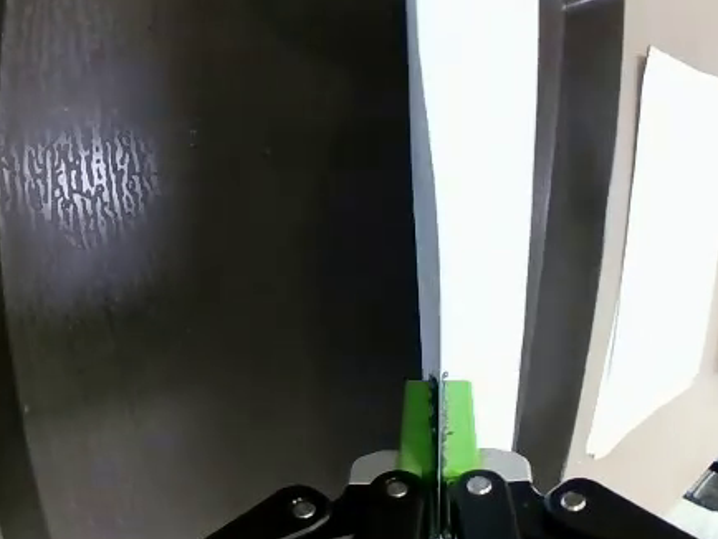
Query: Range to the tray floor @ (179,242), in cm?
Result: roughly 18.0 centimetres
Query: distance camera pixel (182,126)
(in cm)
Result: roughly 17.2 centimetres
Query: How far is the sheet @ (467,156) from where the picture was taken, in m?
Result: roughly 0.250 metres
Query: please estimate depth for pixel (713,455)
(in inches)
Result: roughly 28.6 inches
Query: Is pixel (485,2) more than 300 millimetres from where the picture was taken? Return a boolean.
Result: false
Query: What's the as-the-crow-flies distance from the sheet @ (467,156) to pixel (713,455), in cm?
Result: roughly 73.9 centimetres
